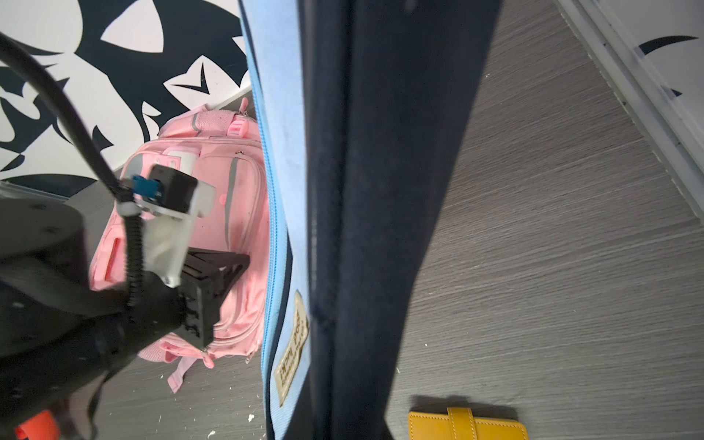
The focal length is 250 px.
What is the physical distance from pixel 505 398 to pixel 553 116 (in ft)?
0.94

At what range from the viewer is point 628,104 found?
0.831 ft

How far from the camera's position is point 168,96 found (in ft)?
1.61

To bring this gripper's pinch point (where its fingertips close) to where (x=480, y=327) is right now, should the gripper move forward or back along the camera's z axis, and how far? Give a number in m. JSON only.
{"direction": "forward", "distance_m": 0.167}

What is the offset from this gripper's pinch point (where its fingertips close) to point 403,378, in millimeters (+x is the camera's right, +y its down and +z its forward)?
(73, 118, 186)

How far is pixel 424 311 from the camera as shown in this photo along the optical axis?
0.29 m

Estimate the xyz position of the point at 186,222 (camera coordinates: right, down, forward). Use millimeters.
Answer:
(-126, 1, 203)

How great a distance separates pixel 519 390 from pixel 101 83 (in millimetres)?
749

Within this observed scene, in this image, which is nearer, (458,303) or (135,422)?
(458,303)

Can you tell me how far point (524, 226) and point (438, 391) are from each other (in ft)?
0.62

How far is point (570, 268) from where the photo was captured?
24.3cm

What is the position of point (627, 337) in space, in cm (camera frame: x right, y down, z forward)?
(25.4, 9.6, 21.8)

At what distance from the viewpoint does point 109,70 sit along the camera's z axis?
0.43 m

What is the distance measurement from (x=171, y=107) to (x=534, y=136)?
2.073 ft

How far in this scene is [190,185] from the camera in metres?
0.20

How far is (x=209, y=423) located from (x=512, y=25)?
669 millimetres

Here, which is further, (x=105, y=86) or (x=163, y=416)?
(x=105, y=86)

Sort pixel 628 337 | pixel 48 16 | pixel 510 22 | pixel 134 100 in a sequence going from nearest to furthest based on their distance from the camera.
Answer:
pixel 628 337 → pixel 510 22 → pixel 48 16 → pixel 134 100

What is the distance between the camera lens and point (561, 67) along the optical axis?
0.28 metres

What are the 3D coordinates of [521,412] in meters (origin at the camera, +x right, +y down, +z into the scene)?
(0.173, 0.171, 0.235)

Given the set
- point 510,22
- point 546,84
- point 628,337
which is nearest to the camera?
point 628,337

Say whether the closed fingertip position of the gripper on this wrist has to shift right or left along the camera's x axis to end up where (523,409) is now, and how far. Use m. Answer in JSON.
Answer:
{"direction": "right", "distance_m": 0.176}

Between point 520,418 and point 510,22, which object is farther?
point 510,22

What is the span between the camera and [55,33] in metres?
0.38

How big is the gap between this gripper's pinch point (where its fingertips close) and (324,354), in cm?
4.7

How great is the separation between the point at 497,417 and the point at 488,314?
8.9 cm

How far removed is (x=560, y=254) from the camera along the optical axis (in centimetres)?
24.8
